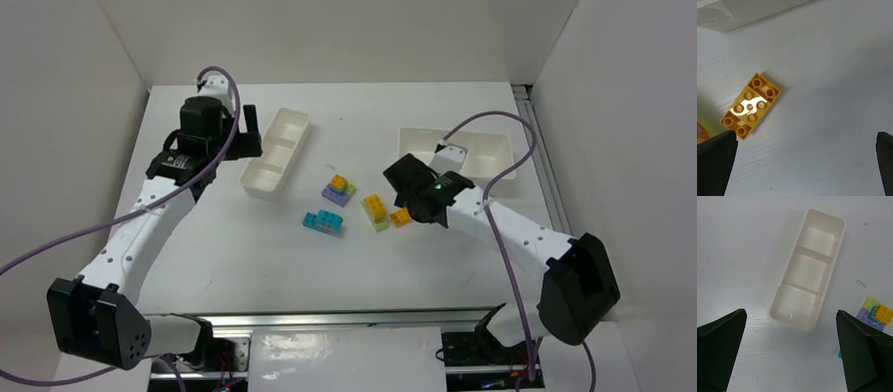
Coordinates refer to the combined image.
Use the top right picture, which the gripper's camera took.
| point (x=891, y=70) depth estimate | 25cm |
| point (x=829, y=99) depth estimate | 26cm |
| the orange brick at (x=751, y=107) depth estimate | 25cm |
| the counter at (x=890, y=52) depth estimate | 25cm |
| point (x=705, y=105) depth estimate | 27cm |
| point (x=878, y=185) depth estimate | 26cm |
